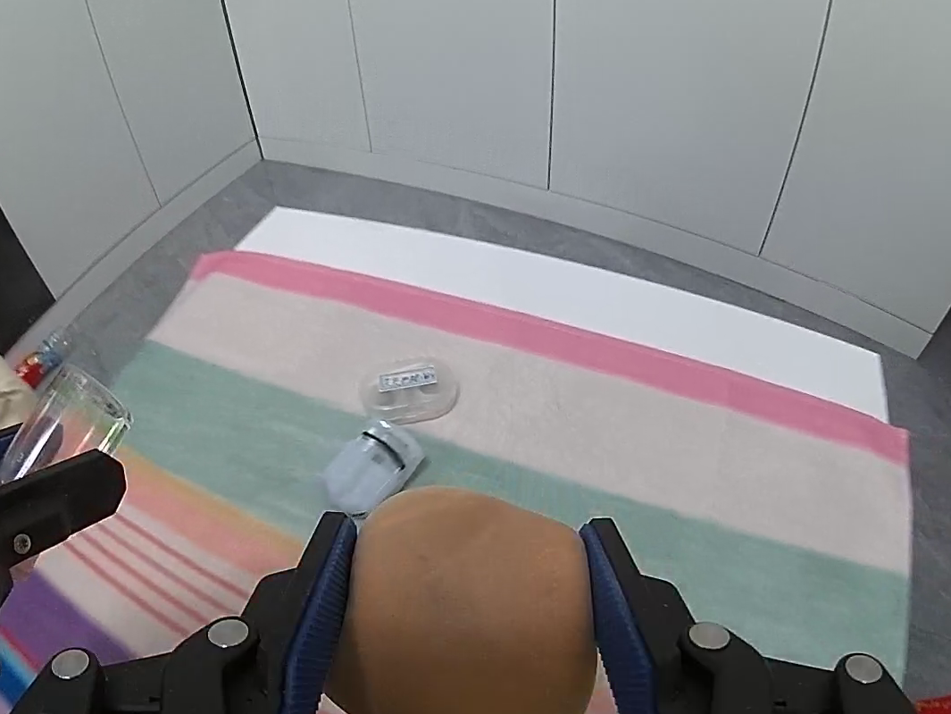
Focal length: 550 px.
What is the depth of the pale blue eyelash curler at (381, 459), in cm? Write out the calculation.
Actual size ≈ 6.2 cm
Opposite edges: (329, 508), (410, 432)
Size in the image = √((410 - 329)² + (508 - 432)²) = 111 px
Distance = focal length × actual size / size in the image = 550 × 6.2 / 111 = 30.7 cm
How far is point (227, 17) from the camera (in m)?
1.123
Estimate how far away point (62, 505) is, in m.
0.106
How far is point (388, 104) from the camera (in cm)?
115.2
